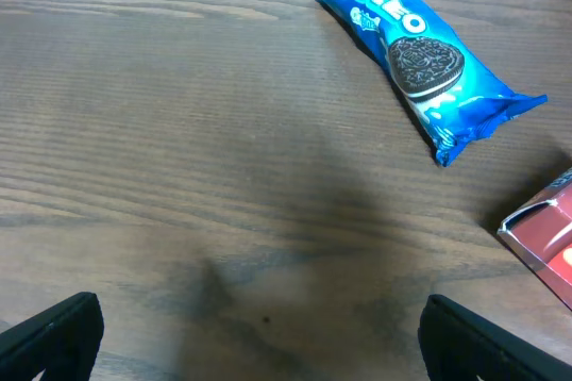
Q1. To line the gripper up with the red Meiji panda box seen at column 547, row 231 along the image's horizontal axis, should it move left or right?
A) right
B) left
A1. A

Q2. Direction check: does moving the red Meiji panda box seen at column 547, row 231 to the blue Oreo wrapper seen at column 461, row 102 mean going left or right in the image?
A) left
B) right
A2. A

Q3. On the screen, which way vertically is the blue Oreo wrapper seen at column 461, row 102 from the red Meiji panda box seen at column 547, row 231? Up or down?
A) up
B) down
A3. A

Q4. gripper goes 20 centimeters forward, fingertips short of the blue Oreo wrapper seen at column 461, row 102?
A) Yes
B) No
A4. B

